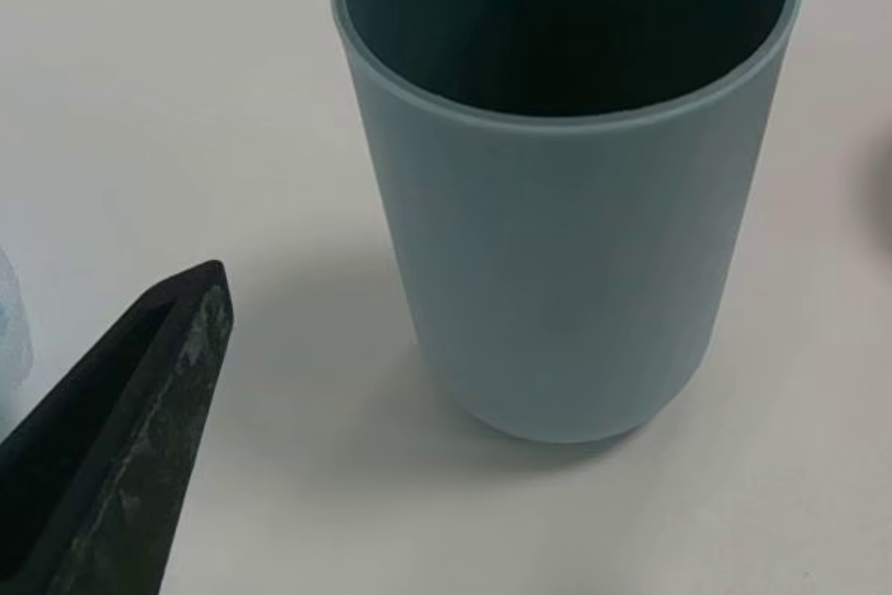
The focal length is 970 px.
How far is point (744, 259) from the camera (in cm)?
24.2
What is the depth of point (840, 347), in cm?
22.5
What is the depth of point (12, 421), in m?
0.22
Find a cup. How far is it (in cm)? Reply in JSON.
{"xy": [572, 158], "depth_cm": 13.0}
